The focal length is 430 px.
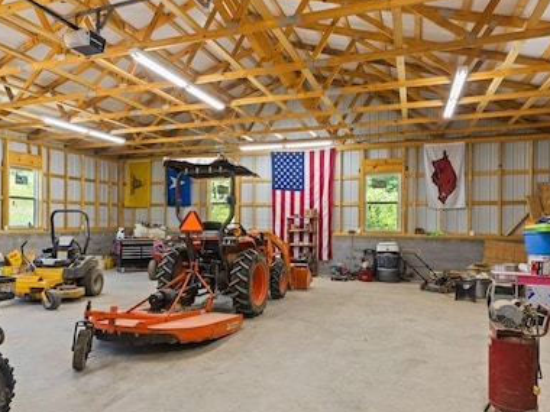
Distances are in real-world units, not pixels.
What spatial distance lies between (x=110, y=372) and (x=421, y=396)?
111 inches

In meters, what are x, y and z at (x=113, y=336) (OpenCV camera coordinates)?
(-1.73, 1.39, 4.36)

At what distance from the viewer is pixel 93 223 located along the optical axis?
1384 cm

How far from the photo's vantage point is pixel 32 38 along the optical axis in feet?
23.4

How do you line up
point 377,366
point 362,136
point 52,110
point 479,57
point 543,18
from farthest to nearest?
point 362,136, point 52,110, point 479,57, point 543,18, point 377,366

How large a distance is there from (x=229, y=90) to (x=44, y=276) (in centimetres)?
763

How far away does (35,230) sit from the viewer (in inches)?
459

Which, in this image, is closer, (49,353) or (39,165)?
(49,353)

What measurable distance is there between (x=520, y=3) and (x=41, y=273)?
8.35 m

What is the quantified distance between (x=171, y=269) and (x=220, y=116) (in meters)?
7.04

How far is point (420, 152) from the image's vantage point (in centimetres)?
1248

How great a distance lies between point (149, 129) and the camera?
10609 mm

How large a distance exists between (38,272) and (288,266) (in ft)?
16.0

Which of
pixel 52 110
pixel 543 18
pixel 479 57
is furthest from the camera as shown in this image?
pixel 52 110

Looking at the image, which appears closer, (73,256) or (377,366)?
(377,366)

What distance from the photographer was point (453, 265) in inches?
463

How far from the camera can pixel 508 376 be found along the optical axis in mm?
3160

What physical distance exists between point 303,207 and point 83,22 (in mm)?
8190

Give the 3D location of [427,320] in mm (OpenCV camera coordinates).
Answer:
(2318, 1768, 6722)

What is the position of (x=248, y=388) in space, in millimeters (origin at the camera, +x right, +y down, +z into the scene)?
(-246, 1600, 3674)

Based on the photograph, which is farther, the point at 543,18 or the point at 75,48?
the point at 543,18

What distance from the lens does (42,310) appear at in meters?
6.74

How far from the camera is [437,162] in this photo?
12.2m
